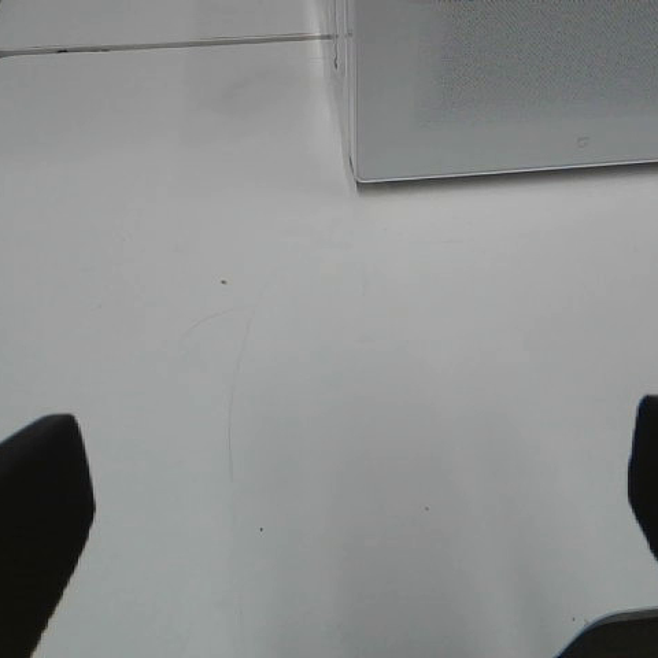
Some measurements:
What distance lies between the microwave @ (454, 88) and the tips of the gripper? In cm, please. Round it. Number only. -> 40
